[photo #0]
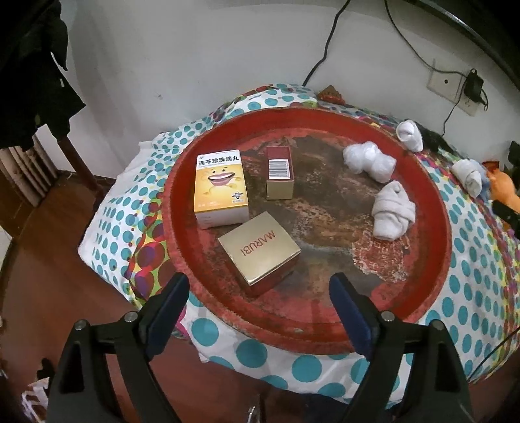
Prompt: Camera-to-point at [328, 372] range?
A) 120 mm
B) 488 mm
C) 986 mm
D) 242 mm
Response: A) 120 mm

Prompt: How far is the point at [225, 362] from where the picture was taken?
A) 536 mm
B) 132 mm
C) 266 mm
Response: B) 132 mm

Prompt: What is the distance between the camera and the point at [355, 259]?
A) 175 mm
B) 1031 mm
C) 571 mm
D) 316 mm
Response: A) 175 mm

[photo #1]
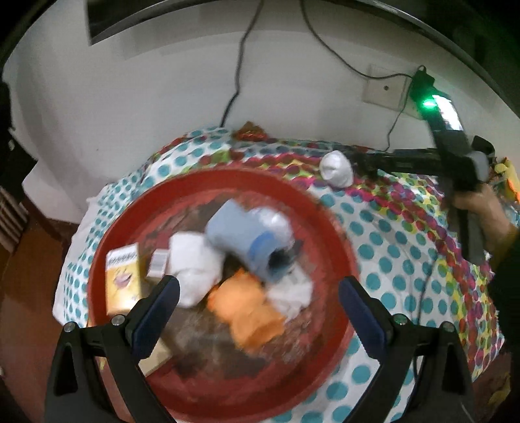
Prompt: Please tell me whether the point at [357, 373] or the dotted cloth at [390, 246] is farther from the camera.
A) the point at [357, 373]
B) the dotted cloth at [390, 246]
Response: B) the dotted cloth at [390, 246]

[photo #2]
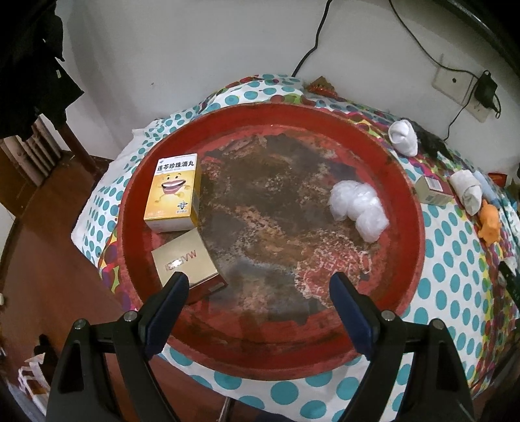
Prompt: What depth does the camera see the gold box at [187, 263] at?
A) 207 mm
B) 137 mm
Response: B) 137 mm

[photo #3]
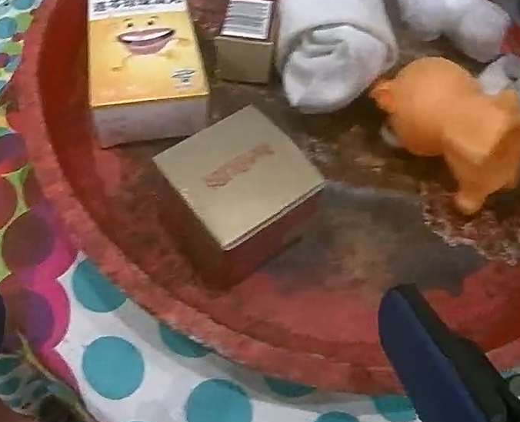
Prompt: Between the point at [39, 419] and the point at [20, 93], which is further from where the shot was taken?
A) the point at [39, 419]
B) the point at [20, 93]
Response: A) the point at [39, 419]

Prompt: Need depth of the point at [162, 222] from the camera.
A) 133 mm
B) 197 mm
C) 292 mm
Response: B) 197 mm

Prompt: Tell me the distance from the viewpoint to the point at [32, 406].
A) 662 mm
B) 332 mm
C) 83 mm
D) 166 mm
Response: B) 332 mm

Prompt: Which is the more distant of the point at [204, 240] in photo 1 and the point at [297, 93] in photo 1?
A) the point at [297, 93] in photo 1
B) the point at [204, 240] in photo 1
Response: A) the point at [297, 93] in photo 1

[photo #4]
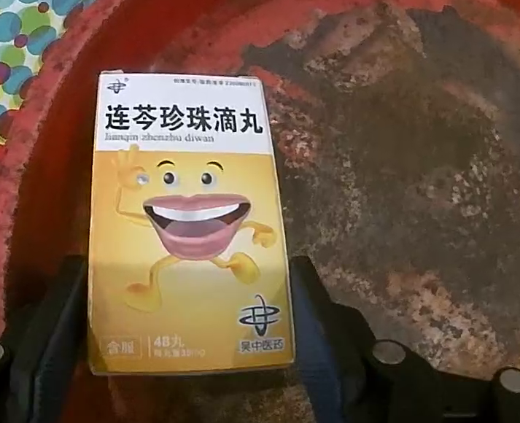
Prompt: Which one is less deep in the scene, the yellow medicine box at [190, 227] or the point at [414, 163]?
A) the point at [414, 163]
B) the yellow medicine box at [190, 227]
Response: B) the yellow medicine box at [190, 227]

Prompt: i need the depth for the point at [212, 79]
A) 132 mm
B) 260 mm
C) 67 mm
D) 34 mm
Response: A) 132 mm

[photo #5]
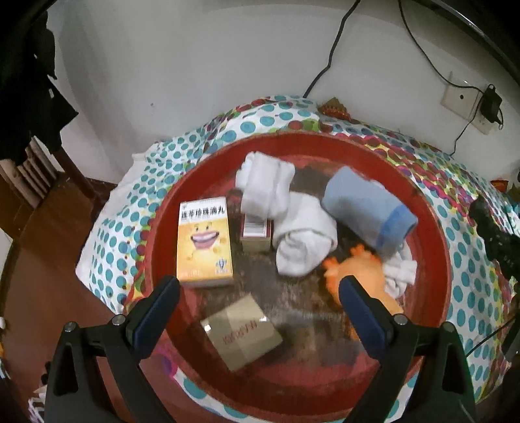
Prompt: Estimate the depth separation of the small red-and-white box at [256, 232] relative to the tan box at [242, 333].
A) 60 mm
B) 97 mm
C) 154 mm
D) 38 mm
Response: A) 60 mm

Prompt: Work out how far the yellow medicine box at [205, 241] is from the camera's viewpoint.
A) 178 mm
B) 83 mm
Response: A) 178 mm

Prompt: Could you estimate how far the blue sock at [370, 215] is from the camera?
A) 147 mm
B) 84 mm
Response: A) 147 mm

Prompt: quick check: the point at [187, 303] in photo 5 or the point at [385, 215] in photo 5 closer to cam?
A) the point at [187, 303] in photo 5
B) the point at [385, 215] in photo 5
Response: B) the point at [385, 215] in photo 5

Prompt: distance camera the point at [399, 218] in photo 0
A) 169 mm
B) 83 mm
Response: A) 169 mm

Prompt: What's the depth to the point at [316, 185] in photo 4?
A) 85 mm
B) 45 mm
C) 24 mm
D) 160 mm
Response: D) 160 mm

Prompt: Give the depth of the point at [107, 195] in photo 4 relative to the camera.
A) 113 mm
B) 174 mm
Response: A) 113 mm

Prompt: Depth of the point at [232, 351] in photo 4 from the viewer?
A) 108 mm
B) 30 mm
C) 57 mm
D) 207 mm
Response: A) 108 mm

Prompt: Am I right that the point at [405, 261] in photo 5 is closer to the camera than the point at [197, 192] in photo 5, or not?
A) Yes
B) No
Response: A) Yes

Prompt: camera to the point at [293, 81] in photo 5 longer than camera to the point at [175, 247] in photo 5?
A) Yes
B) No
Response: A) Yes

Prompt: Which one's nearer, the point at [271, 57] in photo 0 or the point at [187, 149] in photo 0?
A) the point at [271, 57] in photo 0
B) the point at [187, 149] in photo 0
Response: B) the point at [187, 149] in photo 0

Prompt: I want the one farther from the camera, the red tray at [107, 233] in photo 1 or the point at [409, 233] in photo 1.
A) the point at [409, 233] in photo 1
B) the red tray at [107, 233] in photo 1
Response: A) the point at [409, 233] in photo 1

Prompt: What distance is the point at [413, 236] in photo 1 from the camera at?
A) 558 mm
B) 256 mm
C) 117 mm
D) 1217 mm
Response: B) 256 mm

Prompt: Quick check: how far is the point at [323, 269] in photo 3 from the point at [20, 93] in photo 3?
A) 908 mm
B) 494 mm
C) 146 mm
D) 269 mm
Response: C) 146 mm

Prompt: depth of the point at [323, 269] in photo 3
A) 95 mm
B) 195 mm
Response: B) 195 mm

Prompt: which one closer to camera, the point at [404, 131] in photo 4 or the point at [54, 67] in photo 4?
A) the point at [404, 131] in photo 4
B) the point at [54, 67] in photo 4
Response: B) the point at [54, 67] in photo 4

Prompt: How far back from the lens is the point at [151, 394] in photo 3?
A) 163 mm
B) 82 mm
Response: A) 163 mm

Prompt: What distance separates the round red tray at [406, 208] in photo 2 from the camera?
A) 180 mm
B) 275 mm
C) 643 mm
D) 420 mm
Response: A) 180 mm

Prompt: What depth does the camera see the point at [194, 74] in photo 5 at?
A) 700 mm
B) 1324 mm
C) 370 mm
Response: C) 370 mm

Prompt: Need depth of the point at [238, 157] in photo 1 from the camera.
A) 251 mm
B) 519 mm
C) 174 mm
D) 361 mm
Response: D) 361 mm

